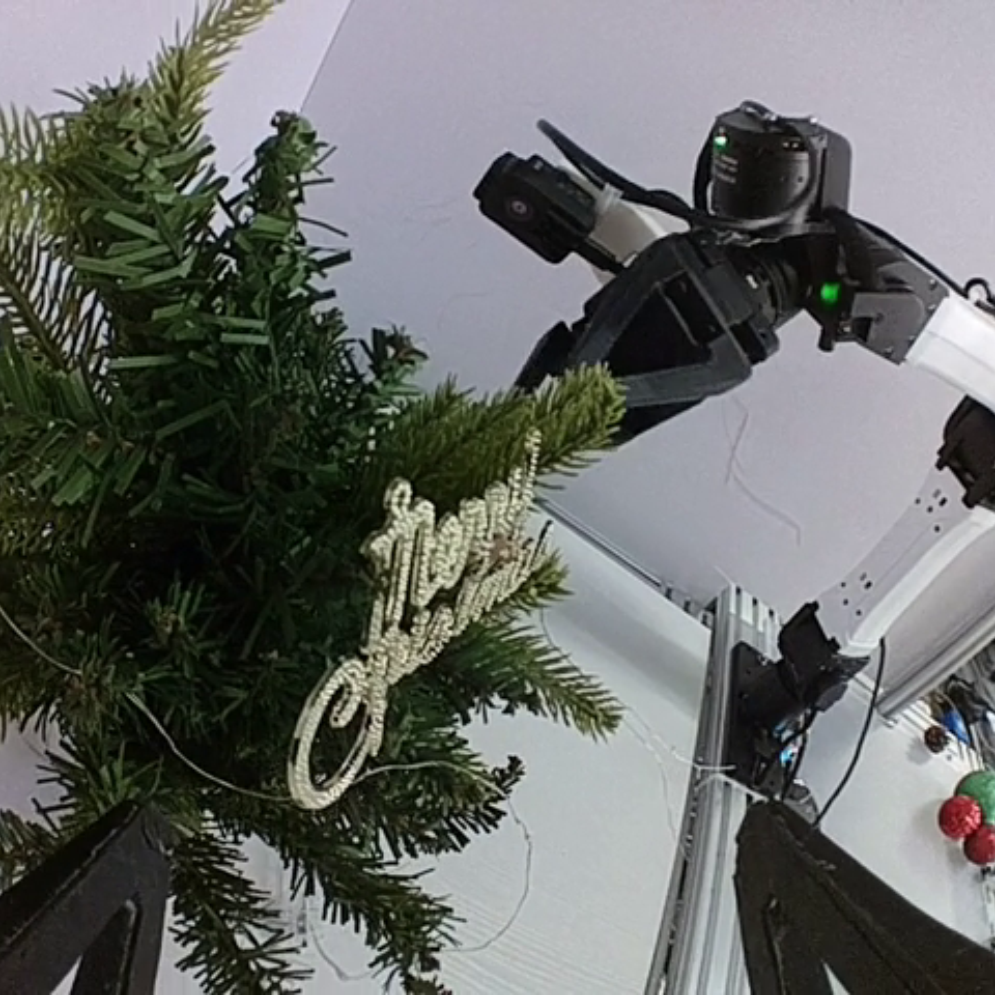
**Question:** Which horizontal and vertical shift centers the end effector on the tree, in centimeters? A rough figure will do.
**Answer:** left by 6, up by 3

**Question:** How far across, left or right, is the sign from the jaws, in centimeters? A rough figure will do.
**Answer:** left by 1

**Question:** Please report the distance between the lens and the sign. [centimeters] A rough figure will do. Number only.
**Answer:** 15

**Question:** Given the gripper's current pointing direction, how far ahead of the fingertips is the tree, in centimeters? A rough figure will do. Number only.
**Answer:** 5

